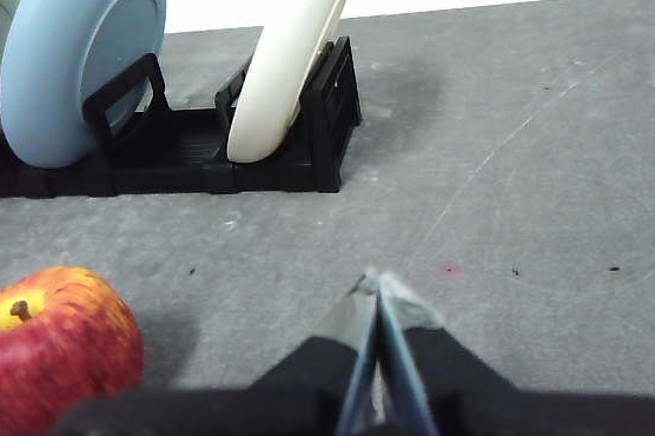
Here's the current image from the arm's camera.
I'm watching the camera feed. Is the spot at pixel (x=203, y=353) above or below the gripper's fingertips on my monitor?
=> below
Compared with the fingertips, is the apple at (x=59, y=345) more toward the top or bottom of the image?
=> bottom
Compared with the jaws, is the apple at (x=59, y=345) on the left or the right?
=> left
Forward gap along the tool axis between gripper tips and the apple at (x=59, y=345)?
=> ~5.8 centimetres
